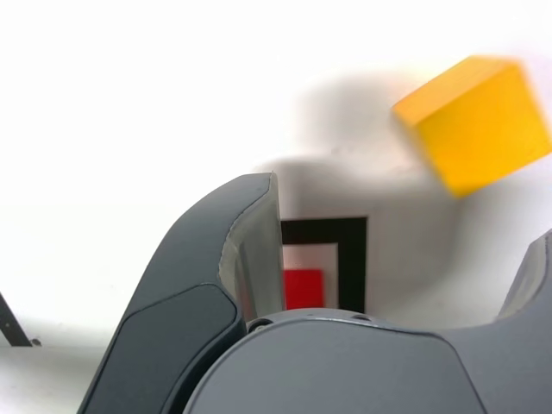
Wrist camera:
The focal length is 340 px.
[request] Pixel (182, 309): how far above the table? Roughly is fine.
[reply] It's 125 millimeters up.
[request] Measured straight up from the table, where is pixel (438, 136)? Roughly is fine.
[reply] Its height is 40 millimeters.
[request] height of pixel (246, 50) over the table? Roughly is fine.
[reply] Its height is 0 millimeters.
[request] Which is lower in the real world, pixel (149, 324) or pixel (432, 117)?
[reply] It's pixel (432, 117).
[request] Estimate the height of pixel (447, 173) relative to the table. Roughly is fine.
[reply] It's 41 millimeters up.
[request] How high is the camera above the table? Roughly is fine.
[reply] It's 176 millimeters up.
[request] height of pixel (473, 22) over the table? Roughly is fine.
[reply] Its height is 0 millimeters.
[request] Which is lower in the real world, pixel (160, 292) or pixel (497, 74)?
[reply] Pixel (497, 74) is lower.
